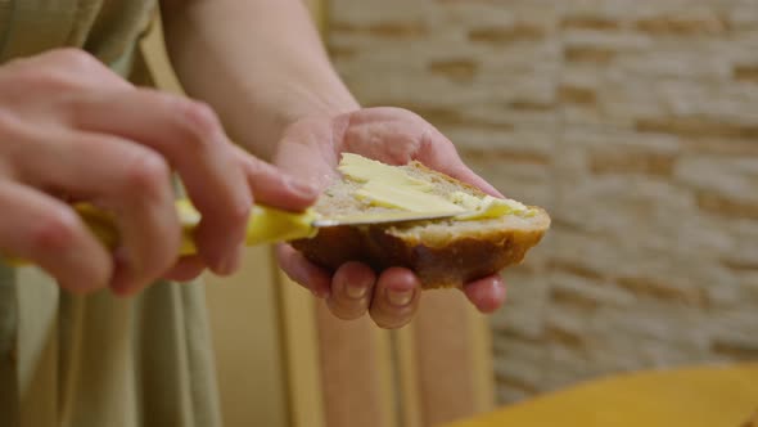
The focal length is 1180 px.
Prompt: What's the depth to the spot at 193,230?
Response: 426 mm

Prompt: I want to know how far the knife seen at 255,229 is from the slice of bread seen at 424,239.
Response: 119 mm

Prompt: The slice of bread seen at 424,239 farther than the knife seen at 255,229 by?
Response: 97 mm

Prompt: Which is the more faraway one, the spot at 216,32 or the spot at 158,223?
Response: The spot at 216,32

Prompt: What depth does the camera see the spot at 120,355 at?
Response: 674 mm

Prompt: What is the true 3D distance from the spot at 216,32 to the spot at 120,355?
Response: 199 mm

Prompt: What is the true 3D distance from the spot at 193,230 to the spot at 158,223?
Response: 35 mm

